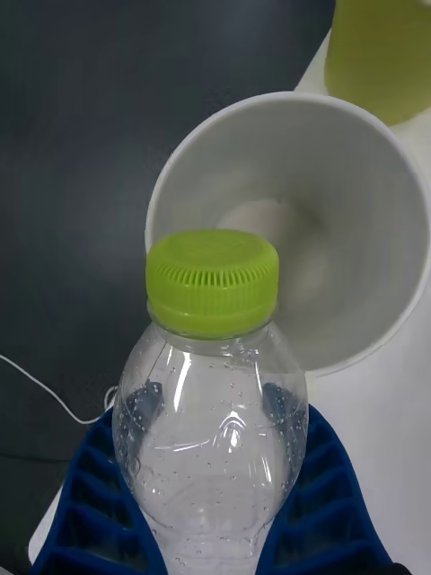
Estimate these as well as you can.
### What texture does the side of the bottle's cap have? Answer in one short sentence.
It has fine vertical ridges around its side.

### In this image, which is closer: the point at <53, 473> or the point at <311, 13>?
The point at <311, 13>

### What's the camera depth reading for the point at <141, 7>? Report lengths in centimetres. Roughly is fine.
Approximately 114 cm

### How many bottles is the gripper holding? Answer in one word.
One

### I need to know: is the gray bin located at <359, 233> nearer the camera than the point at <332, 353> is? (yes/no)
No

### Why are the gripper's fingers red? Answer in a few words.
They're blue, not red.

